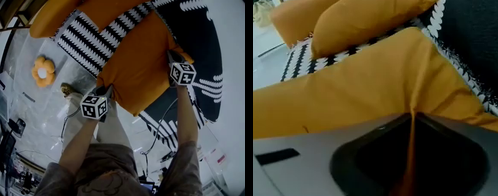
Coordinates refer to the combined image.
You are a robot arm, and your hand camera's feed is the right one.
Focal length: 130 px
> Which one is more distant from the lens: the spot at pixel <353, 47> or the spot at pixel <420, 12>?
The spot at pixel <353, 47>.
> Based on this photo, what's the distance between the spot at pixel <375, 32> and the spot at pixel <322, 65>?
About 17.7 centimetres.
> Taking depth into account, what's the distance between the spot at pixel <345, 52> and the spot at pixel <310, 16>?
About 23.4 centimetres.
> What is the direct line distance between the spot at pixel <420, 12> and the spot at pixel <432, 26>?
About 4.7 centimetres.
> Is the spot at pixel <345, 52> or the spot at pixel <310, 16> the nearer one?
The spot at pixel <345, 52>.
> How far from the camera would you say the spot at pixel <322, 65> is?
About 36.6 centimetres.
